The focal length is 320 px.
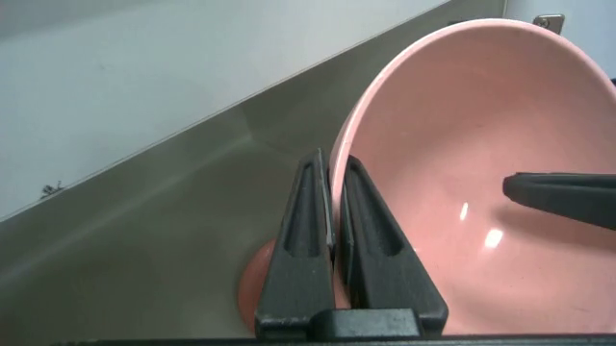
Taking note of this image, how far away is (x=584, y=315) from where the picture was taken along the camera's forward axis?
129 mm

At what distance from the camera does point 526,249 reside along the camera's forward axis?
15.0 cm

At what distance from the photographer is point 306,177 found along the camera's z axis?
9.6 cm

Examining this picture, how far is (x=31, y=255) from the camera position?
1.600ft

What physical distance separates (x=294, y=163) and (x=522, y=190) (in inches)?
19.73

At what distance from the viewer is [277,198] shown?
54.7 centimetres

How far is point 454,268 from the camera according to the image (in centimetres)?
15.4

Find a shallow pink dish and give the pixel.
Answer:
[256, 279]

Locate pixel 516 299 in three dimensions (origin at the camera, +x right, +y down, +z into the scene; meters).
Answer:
(0.093, 0.055, 0.142)

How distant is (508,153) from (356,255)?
0.118 meters

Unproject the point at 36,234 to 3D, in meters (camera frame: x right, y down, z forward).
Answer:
(-0.455, 0.094, 0.512)

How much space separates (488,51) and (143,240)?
0.519 m

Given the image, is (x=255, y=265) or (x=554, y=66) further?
(x=255, y=265)

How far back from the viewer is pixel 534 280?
144 millimetres

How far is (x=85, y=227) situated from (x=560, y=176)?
2.101ft

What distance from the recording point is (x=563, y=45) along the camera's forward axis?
113mm

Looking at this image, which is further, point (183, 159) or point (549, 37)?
point (183, 159)

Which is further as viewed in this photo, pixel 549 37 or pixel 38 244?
pixel 38 244
